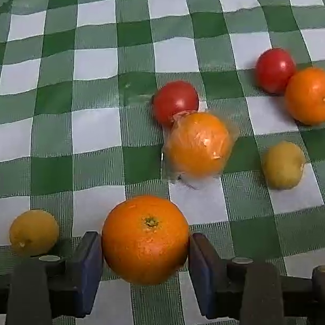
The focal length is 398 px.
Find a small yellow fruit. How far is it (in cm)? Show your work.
Location: (284, 164)
Edges: (279, 141), (288, 189)
Span in pixels = sqrt((288 - 279)^2 + (189 - 141)^2) = 49 px
Real span ≈ 2.9 cm
Depth = focal length * real span / span in pixels = 398 * 2.9 / 49 = 23.6 cm
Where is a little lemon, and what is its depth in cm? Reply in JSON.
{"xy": [34, 233], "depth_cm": 21.1}
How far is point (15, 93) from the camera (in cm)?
28.8
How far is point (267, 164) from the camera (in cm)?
23.1
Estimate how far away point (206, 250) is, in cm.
12.5
